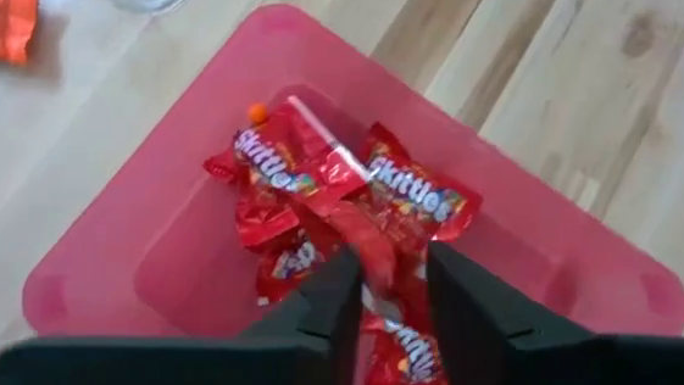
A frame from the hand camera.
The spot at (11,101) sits 25.6 cm from the camera.
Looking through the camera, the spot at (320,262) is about 21.7 cm away.
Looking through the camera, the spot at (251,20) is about 19.3 cm away.
